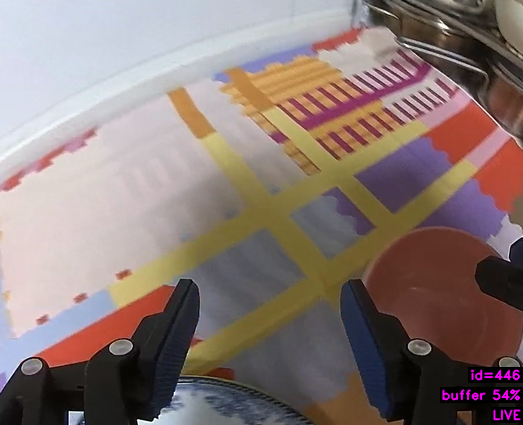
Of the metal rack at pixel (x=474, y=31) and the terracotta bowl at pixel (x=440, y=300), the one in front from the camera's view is the terracotta bowl.
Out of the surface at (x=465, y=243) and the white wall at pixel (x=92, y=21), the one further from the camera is the white wall at pixel (x=92, y=21).
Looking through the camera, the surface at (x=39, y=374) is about 6.0 cm away.
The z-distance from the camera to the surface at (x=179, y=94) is 38.3 cm.
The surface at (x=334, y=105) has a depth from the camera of 38.4 cm.
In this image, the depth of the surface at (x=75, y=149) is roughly 33.5 cm.
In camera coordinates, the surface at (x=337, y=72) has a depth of 42.8 cm.
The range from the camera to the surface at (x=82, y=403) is 6.4 cm.
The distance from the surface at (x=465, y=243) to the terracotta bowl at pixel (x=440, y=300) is 4.9 cm.
